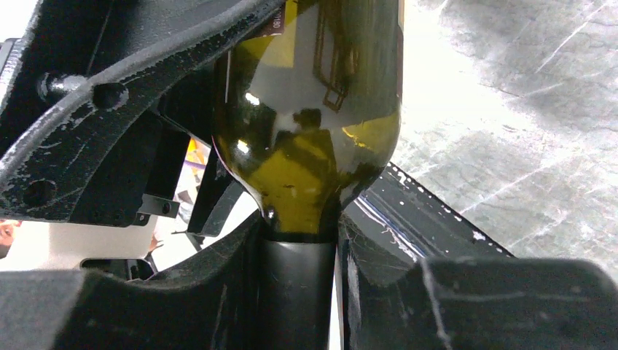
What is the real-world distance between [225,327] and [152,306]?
3.1 centimetres

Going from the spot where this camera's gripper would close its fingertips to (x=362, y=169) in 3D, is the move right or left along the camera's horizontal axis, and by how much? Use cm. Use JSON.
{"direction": "right", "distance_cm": 2.2}

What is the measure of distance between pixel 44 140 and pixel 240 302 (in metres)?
0.068

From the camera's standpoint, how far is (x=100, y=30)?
10.3 centimetres

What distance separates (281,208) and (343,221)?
0.082ft

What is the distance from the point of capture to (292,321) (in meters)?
0.108

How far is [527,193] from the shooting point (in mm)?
209

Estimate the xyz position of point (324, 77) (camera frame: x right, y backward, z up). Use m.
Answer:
(0.003, -0.095, 0.029)

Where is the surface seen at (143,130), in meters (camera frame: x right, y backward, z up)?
(-0.074, -0.137, 0.019)

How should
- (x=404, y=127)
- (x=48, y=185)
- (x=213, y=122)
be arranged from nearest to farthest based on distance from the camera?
(x=48, y=185)
(x=213, y=122)
(x=404, y=127)

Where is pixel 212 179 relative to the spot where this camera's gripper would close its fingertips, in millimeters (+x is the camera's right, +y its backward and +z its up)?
(-50, -23, 16)

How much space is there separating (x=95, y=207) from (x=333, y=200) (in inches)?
3.55

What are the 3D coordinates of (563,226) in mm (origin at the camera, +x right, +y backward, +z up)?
(157, -197, -33)

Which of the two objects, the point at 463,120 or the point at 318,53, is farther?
the point at 463,120

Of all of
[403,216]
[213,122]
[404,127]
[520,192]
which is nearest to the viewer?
[213,122]

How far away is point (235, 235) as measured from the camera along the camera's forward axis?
0.337 ft

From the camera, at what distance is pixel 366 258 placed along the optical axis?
82 mm

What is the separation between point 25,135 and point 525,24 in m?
0.235

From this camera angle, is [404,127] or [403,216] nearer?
[404,127]

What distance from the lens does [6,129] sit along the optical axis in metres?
0.085

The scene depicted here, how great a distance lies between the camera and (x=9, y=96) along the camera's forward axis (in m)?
0.085

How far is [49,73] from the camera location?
92 mm

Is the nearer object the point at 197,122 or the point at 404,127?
the point at 197,122

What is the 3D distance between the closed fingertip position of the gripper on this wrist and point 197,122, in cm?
7.2

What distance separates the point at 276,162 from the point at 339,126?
0.075ft

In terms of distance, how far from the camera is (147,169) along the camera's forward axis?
142 mm

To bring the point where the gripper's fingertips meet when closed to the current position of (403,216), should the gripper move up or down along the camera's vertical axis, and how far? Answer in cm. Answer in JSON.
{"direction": "down", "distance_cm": 2.4}
